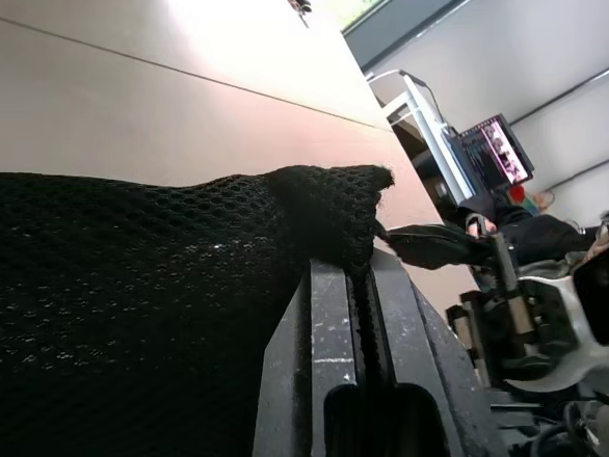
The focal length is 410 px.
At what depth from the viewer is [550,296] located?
0.197 m

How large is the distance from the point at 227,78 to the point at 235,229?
24.8 centimetres

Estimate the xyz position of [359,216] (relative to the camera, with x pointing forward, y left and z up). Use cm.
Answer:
(8.6, -1.1, 0.2)

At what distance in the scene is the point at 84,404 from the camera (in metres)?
0.086

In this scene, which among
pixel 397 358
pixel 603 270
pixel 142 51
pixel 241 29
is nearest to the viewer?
pixel 397 358

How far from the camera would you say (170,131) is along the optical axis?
0.237m

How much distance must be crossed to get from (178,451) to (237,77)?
29.9 cm

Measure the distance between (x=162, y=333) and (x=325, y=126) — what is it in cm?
38.5

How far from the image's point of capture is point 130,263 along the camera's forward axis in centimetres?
9.8

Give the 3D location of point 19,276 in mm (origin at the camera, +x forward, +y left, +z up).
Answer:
(92, 64, -11)

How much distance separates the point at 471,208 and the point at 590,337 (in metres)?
0.949

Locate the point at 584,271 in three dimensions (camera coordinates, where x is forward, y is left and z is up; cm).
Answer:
(19.4, -13.5, -2.1)

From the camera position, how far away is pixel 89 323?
91 mm

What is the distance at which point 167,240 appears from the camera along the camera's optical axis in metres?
0.101

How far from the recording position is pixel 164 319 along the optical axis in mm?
94

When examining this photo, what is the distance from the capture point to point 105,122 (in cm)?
20.2

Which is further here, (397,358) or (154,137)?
(154,137)

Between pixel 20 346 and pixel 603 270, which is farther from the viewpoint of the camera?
pixel 603 270

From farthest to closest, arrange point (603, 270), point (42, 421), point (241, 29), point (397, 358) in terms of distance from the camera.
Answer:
point (241, 29), point (603, 270), point (42, 421), point (397, 358)

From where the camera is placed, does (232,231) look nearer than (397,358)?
No

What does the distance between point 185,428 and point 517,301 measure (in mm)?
171

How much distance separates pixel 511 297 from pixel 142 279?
0.583 ft

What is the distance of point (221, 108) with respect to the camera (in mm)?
293
